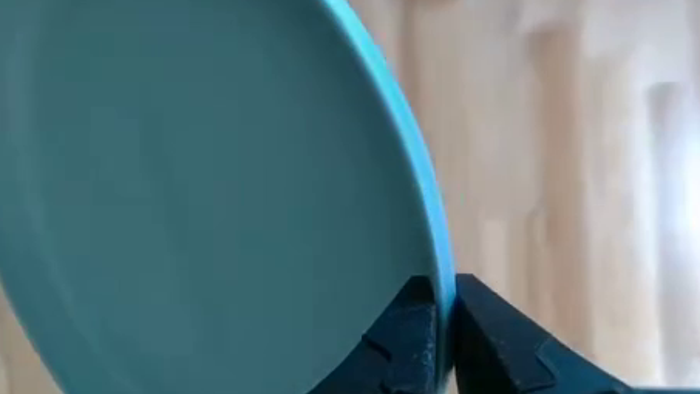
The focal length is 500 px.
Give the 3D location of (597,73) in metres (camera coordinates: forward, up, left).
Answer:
(0.320, 0.082, -0.164)

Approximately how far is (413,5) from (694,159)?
23.3 cm

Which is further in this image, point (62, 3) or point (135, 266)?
point (135, 266)

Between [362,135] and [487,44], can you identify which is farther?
[487,44]

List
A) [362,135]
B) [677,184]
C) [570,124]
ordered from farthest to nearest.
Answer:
[677,184] → [570,124] → [362,135]

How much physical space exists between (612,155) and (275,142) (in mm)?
284

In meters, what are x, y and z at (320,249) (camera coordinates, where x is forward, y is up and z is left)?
(0.125, -0.013, 0.007)

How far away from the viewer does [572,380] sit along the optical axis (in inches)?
2.34

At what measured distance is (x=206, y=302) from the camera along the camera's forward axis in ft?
0.498

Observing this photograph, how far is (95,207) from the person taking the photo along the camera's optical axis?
162 millimetres

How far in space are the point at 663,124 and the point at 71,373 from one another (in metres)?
0.368

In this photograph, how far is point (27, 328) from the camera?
0.178 m

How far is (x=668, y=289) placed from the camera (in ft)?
1.136

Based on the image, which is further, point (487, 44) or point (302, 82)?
point (487, 44)

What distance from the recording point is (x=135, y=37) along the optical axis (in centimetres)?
13.4

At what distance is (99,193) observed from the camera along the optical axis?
0.160 metres

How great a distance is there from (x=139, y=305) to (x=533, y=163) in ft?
0.809

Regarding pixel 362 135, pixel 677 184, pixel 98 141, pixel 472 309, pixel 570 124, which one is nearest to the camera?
pixel 472 309

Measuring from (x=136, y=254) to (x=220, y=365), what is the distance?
4.3 cm

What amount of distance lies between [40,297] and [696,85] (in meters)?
0.401

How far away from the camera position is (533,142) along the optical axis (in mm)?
315

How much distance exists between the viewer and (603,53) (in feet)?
1.048

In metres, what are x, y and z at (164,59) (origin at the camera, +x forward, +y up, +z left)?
(0.132, 0.035, 0.047)
